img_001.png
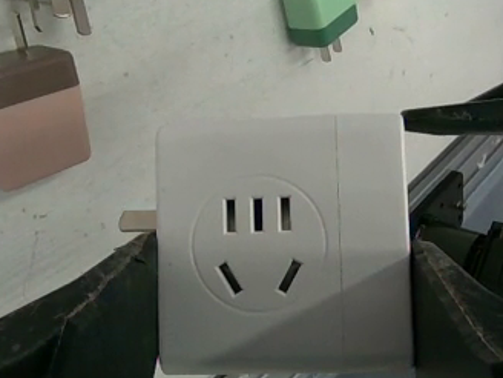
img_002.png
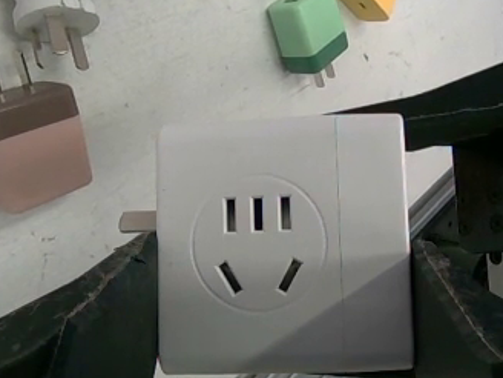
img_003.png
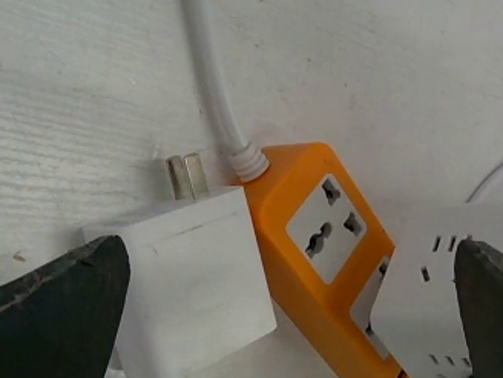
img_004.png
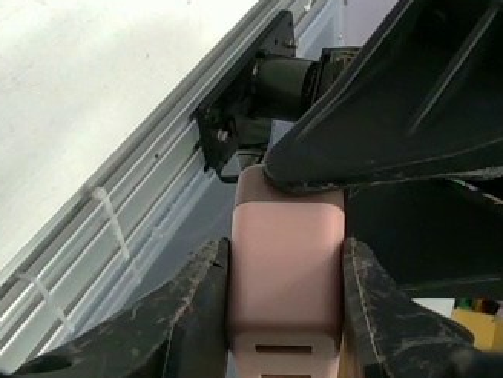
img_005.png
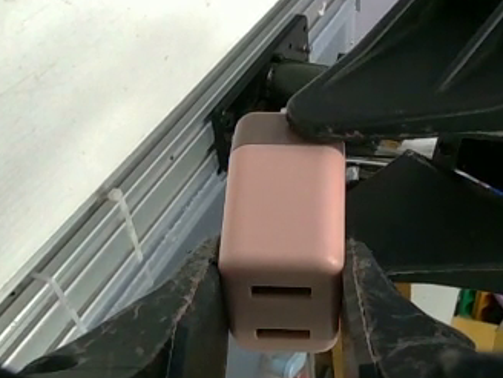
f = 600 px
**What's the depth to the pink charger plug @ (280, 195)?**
128 mm.

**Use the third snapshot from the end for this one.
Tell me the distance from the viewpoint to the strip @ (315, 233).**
242 mm.

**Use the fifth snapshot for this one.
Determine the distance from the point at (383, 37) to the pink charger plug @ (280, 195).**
53 mm.

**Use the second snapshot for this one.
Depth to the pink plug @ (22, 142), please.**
245 mm.

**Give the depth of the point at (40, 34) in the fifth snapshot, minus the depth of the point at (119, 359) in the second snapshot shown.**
240 mm.

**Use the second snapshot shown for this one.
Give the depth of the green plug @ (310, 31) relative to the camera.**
361 mm.

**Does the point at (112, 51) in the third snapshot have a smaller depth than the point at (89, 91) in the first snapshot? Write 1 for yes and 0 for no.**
1

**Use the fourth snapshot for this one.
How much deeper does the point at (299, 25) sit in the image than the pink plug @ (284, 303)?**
562 mm.

